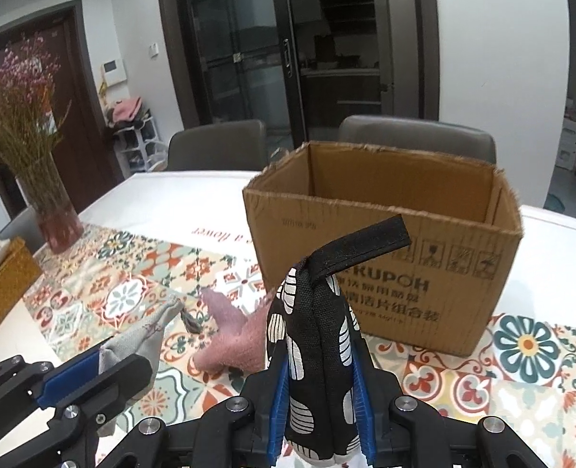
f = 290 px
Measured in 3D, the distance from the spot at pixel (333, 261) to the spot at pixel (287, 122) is 170 cm.
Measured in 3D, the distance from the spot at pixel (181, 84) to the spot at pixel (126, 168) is 79 cm.
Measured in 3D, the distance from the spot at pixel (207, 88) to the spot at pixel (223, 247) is 167 cm.
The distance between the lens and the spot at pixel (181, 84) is 169 cm.
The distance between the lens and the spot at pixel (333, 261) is 9 cm.
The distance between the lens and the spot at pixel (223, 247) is 47 cm.
